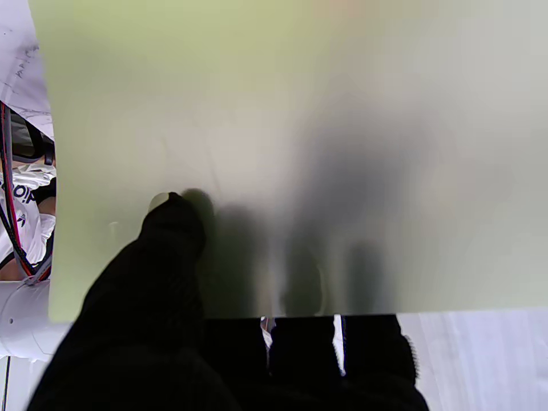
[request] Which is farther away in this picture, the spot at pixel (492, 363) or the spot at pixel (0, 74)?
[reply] the spot at pixel (492, 363)
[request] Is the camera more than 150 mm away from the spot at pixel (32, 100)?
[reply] yep
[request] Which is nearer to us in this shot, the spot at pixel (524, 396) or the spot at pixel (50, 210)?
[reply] the spot at pixel (524, 396)
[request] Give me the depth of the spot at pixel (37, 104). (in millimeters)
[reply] approx. 349 mm
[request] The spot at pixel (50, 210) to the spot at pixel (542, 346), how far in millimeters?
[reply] approx. 1572 mm
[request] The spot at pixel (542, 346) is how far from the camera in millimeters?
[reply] approx. 517 mm
